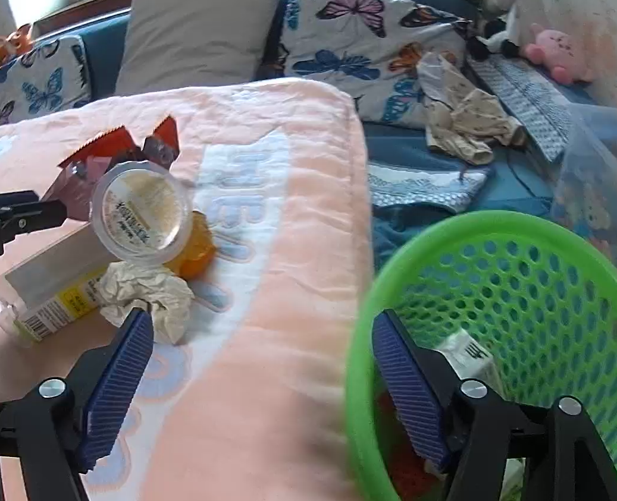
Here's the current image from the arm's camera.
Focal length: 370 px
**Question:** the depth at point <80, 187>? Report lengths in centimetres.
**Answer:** Point <80, 187> sits about 20.7 cm away.

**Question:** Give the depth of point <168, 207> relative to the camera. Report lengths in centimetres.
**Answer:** Estimated at 22.9 cm.

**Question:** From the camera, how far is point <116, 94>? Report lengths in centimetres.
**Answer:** It's about 105.3 cm away.

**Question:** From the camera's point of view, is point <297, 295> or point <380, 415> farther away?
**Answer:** That would be point <297, 295>.

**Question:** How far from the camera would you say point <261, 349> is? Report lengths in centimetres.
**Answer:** Looks like 22.5 cm.

